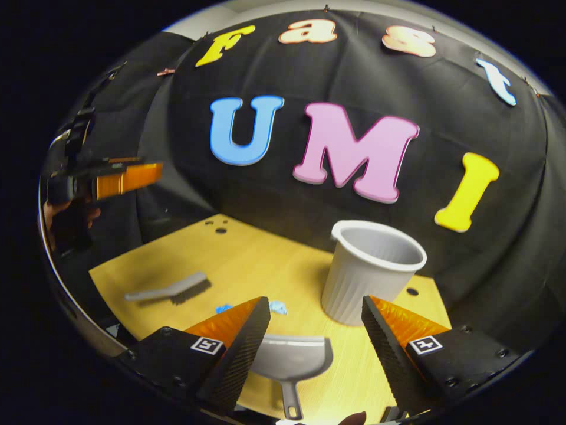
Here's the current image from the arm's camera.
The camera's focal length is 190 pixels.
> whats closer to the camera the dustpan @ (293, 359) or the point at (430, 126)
the dustpan @ (293, 359)
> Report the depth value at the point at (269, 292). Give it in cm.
50.0 cm
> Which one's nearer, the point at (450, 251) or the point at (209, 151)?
the point at (450, 251)
